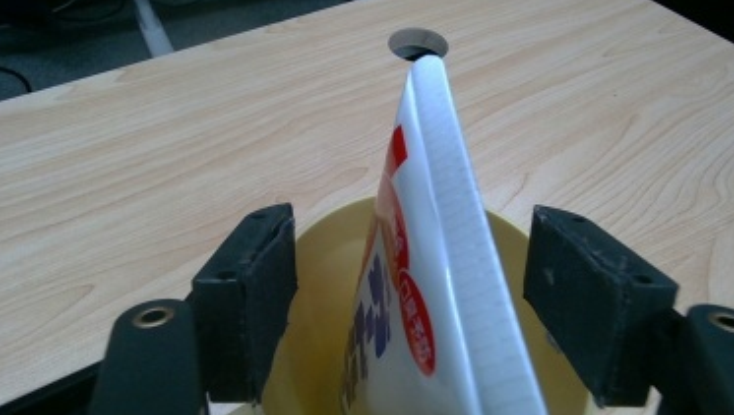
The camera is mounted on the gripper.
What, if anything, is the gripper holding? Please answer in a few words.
Nothing; its jaws are open
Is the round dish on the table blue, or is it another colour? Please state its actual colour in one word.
Yellow
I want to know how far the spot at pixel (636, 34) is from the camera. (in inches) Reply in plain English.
Somewhere near 14.9 inches.
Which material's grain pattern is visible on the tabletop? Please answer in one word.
Wood
